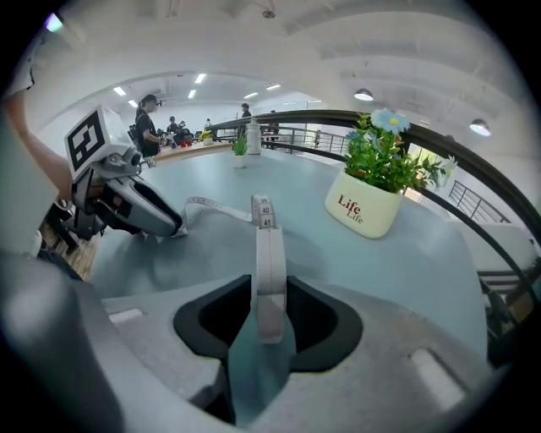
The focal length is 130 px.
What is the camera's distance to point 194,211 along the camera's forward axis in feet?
0.723

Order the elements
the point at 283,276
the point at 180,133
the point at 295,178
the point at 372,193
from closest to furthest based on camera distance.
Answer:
the point at 283,276, the point at 372,193, the point at 295,178, the point at 180,133

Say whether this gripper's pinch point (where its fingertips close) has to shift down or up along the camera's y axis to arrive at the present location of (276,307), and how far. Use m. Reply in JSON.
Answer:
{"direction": "down", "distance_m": 0.024}

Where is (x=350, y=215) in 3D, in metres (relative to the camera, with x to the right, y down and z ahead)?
(0.129, 0.002, 0.181)

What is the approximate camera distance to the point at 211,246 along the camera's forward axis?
0.158 meters

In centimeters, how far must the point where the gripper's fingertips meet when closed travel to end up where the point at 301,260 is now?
6.0

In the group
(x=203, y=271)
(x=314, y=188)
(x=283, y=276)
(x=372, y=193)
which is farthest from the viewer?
(x=314, y=188)

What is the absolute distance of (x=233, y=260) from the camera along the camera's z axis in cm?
14.2

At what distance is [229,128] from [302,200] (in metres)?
1.704

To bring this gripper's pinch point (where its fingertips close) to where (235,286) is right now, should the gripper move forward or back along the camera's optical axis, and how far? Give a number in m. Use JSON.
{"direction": "back", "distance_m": 0.022}

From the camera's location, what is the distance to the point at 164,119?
343.9 cm

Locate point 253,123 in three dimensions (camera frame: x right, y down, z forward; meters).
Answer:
(-0.077, -0.473, 0.584)

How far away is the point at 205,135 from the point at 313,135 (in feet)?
12.954

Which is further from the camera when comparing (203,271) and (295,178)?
(295,178)

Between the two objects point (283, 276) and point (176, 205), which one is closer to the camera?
point (283, 276)

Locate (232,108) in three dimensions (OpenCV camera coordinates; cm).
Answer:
(-145.4, -425.8, 423.6)

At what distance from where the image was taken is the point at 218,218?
20.6cm

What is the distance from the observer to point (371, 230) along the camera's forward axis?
0.536 feet

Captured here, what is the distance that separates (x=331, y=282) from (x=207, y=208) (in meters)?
0.229

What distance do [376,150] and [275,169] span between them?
336mm

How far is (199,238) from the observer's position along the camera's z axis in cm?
16.7

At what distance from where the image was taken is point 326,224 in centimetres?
20.0

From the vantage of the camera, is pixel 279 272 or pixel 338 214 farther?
pixel 338 214

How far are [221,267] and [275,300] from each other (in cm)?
7.1

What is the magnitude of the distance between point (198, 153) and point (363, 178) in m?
1.351

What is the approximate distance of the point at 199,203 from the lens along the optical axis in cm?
23.1

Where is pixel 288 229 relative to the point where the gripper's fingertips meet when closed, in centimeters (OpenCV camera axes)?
(3.8, -3.0, 8.2)
